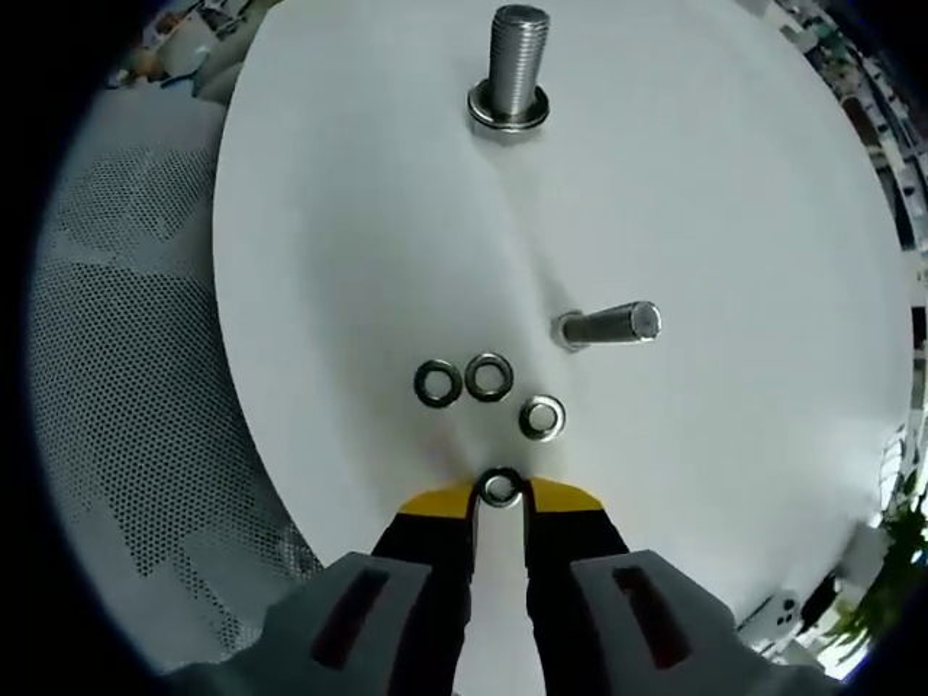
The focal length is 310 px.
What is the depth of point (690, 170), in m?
0.125
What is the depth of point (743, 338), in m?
0.128
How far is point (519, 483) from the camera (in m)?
0.121
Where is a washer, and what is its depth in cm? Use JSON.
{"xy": [487, 358], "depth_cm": 12.2}
